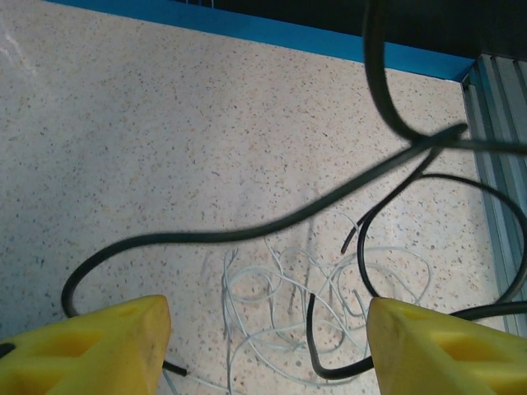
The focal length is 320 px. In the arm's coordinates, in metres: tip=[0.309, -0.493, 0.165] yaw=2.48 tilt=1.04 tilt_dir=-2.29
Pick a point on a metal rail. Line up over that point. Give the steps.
Metal rail: pixel (502, 123)
Where the gripper would land: (249, 363)
Offset right in the image ≈ 0.274 m
Offset up in the image ≈ 0.242 m
Image right, in the arm's axes = (cos(yaw), sin(yaw)) = (cos(2.48), sin(2.48)) = (-0.789, 0.614)
Image up, in the arm's axes = (-sin(yaw), cos(yaw)) = (-0.614, -0.789)
Move = offset right × image right + offset up × image up = 0.274 × (-0.789, 0.614) + 0.242 × (-0.614, -0.789) = (-0.365, -0.023) m
New position = tip + move = (0.309, -0.493) + (-0.365, -0.023) = (-0.056, -0.516) m
Length of the move = √((-0.365)² + (-0.023)²) = 0.366 m
Lined up to begin with (within 0.02 m)? 0.366 ≥ 0.02, so no
